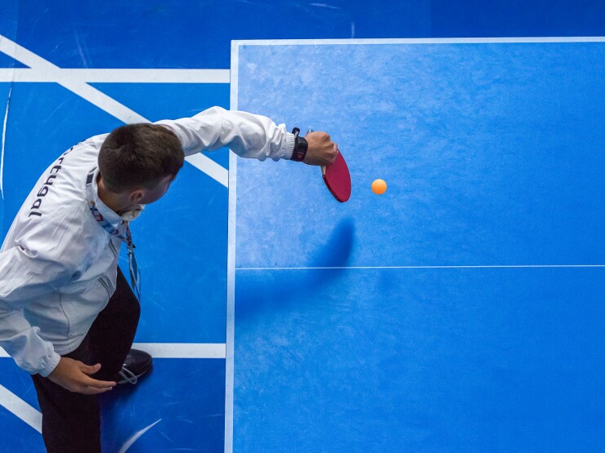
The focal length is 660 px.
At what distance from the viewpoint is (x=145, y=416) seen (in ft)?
15.1

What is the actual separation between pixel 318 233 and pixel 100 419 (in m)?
2.00

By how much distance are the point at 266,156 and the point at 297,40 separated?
168 cm

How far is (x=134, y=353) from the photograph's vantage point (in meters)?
4.68

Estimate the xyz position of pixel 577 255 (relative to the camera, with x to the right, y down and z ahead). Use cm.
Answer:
(194, 20, 470)

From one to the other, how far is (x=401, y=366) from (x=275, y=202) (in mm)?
1495

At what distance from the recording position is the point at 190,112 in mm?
5419

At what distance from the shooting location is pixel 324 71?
531 centimetres

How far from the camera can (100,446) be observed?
13.7 ft

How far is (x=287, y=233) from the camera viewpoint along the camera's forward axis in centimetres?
485

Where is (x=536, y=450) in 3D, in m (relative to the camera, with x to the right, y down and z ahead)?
(1.50, 1.43, 4.25)

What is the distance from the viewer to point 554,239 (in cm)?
474

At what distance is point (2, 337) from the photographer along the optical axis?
3.28 m

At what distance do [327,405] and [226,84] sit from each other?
8.99 ft

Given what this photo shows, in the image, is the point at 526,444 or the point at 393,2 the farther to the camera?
the point at 393,2

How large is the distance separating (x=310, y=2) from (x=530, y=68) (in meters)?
1.98

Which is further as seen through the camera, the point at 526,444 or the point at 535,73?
the point at 535,73

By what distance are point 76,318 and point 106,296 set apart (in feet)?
0.74

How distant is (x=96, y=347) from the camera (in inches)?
169

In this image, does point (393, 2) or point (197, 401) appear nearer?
point (197, 401)

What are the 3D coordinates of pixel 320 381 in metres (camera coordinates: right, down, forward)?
(0.12, 1.04, 4.43)
